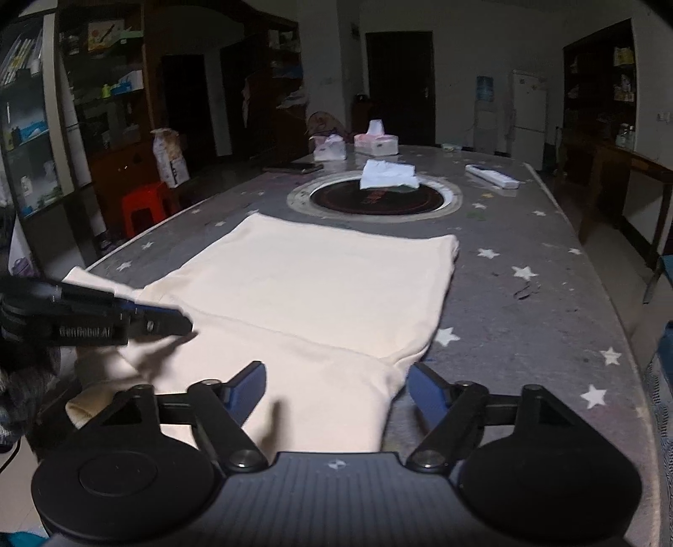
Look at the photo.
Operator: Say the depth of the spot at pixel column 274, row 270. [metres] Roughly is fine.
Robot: 0.32 metres
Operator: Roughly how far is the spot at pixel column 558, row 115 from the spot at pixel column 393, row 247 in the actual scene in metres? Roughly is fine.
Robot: 4.85 metres
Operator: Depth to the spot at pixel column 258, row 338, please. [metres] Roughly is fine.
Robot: 0.22 metres
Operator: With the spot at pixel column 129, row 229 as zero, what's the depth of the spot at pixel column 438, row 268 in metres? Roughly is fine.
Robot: -1.43 metres
